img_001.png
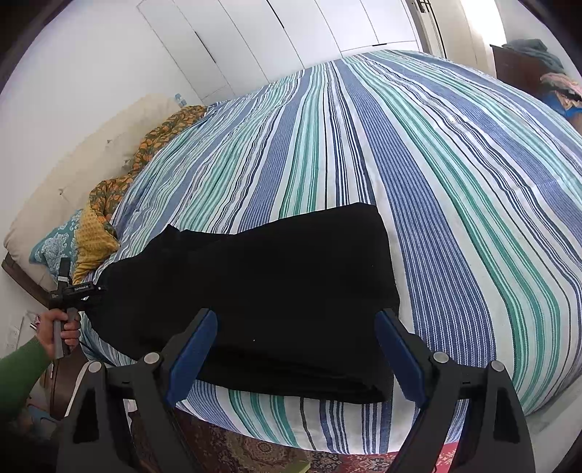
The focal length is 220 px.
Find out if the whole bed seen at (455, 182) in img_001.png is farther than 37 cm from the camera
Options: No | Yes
No

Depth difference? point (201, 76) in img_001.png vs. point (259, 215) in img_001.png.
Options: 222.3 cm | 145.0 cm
145.0 cm

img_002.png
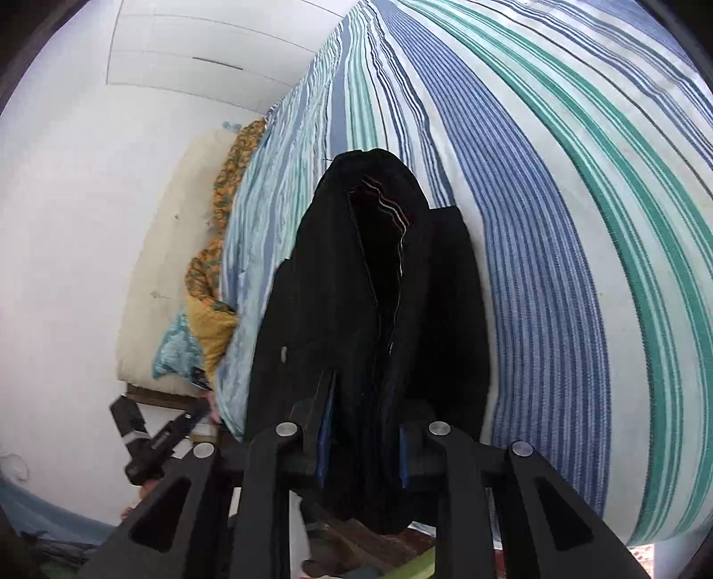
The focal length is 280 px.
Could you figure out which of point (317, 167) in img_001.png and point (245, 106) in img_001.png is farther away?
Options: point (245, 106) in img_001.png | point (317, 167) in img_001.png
point (245, 106) in img_001.png

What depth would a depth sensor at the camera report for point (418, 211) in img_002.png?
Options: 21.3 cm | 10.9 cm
10.9 cm

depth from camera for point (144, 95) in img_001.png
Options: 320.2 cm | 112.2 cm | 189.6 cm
112.2 cm

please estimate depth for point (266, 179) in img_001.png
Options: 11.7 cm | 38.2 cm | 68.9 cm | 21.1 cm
38.2 cm

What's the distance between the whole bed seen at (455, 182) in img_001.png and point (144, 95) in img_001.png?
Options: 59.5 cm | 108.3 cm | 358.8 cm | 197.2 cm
197.2 cm

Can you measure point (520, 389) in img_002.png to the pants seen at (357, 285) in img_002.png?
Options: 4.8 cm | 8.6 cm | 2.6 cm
8.6 cm

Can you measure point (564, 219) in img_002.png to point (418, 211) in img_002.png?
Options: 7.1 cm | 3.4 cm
7.1 cm

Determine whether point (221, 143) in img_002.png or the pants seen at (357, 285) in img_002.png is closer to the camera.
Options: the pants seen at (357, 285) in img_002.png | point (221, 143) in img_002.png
the pants seen at (357, 285) in img_002.png

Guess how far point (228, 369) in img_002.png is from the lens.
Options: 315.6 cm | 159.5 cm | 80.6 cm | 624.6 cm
80.6 cm

